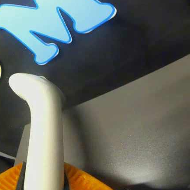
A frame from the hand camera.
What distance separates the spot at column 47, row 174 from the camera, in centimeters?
8.8 centimeters
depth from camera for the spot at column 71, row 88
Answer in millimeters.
567 millimeters
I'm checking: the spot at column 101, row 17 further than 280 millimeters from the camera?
Yes
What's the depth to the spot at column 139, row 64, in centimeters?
49.2 centimeters
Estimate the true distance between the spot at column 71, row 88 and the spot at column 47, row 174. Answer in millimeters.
494 millimeters
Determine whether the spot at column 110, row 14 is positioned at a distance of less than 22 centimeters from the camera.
No
